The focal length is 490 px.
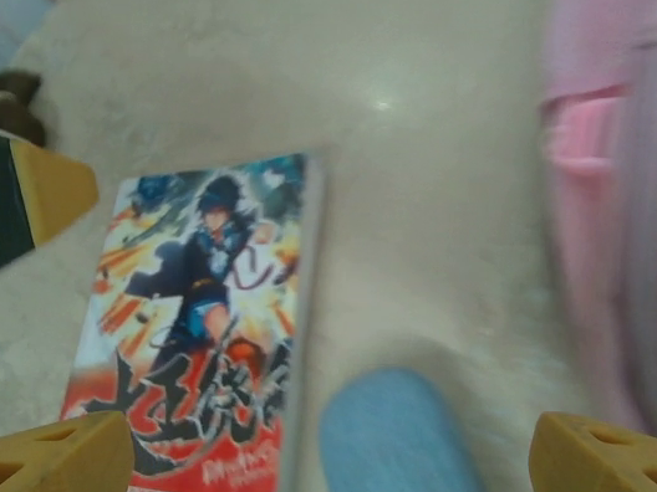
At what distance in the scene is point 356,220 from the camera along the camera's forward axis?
274 millimetres

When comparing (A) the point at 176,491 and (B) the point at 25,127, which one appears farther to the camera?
(B) the point at 25,127

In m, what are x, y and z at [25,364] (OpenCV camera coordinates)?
(-0.202, 0.079, 0.320)

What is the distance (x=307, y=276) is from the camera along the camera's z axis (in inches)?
10.30

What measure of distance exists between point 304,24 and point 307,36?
0.043 ft

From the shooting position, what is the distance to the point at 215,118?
1.121 feet

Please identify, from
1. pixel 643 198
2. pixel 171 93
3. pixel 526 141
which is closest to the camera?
pixel 643 198

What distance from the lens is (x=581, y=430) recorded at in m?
0.081

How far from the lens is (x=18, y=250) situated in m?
0.143

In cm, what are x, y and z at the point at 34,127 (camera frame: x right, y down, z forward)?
(-23.7, -9.6, 39.3)

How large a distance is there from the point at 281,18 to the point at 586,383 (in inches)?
12.11

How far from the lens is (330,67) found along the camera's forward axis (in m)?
0.323

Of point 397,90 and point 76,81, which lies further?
point 76,81

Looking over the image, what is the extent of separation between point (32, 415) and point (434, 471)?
10.14 inches

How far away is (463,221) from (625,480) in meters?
0.194

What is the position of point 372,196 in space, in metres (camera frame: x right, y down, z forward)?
(0.025, -0.028, 0.276)

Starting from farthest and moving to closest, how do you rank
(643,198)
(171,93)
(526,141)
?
(171,93)
(526,141)
(643,198)

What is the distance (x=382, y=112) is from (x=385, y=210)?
6.6 centimetres

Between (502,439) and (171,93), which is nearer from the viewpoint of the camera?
(502,439)

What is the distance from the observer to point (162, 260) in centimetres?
29.3

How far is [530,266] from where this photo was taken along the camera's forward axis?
231 millimetres

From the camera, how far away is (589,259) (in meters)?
0.202

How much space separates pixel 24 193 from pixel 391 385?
150mm
